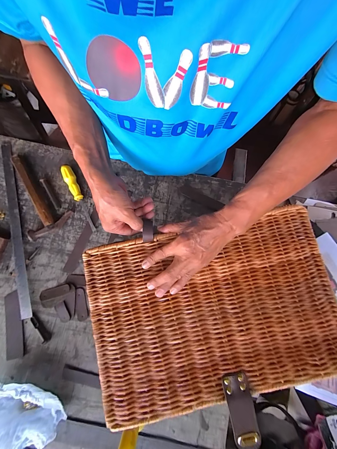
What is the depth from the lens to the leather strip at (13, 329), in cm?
47.7
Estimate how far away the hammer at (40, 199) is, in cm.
53.1
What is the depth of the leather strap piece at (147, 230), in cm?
35.8
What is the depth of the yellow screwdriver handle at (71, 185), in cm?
54.1
